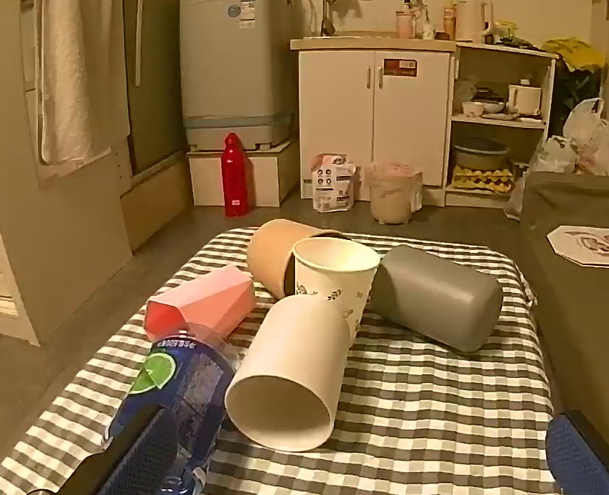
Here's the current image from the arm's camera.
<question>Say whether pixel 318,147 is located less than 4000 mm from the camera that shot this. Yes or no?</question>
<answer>Yes</answer>
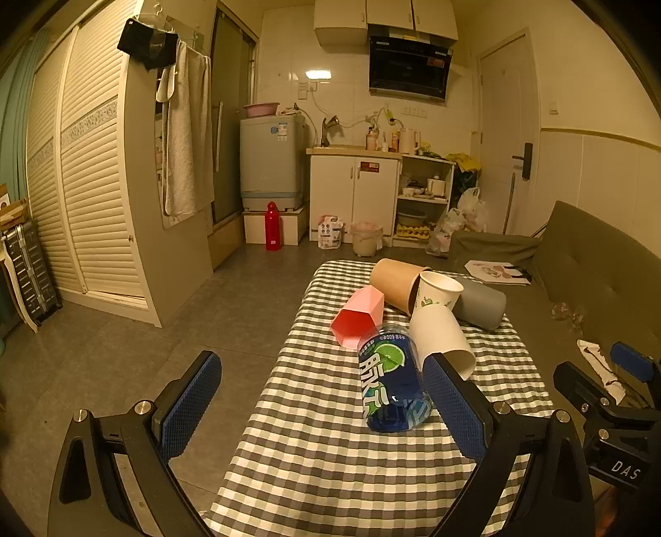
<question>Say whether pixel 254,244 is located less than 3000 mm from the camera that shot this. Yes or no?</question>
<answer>Yes</answer>
